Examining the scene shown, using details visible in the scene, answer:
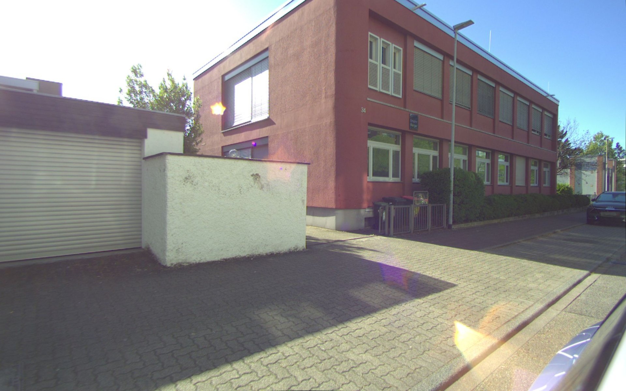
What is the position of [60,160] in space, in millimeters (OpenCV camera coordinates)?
(-4571, -560, 5965)

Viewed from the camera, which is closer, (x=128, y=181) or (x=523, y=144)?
(x=128, y=181)

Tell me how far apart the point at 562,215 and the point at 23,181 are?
79.2 ft

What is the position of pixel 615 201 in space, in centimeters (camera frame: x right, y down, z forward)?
(1439, 46, 1520)

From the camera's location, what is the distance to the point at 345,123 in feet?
35.0

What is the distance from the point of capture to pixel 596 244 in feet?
30.7

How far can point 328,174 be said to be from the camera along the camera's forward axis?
36.5ft

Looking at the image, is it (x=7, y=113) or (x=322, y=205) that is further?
(x=322, y=205)

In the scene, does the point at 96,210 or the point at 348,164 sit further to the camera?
the point at 348,164

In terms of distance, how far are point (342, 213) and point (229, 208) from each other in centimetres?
531

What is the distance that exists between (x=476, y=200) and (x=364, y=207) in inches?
199

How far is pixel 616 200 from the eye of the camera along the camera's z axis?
15.4 meters

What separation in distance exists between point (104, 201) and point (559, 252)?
34.7 ft

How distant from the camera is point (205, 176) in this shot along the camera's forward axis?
585 centimetres

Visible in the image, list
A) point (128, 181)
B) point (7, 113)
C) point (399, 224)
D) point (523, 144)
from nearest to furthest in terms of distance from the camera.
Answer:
1. point (7, 113)
2. point (128, 181)
3. point (399, 224)
4. point (523, 144)

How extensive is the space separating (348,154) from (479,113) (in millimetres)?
10344

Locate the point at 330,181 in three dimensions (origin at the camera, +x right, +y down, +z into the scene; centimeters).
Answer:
(75, -33, 1106)

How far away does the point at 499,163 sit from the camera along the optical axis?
18729mm

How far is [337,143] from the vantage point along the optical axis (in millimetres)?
10812

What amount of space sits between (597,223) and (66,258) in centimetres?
2042

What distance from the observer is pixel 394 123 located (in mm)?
11987

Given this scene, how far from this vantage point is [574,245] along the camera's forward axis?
30.0 ft

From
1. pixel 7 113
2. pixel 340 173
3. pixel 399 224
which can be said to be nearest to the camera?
pixel 7 113
